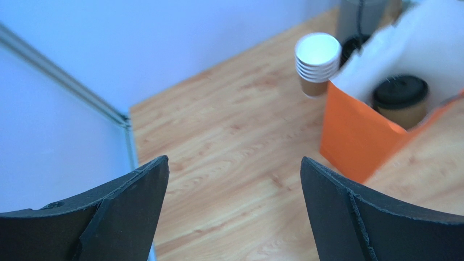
to reach the orange paper bag at (353, 135) do the jaws go right? Format: JSON Answer: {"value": true}
What forward advance puts the fingertips level with the orange paper bag at (353, 135) in m? A rough figure will do. Format: JSON Answer: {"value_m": 0.14}
